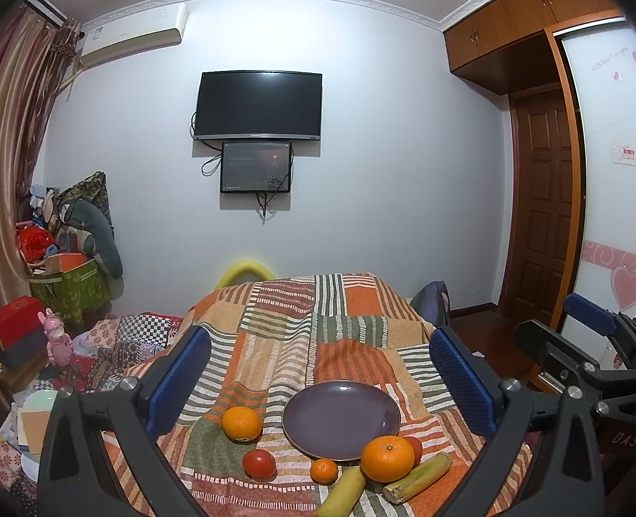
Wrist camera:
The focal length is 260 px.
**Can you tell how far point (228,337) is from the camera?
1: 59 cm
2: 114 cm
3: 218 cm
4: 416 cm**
1

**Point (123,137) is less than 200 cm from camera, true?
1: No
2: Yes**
2

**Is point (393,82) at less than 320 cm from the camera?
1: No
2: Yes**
2

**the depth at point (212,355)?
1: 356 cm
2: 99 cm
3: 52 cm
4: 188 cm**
3

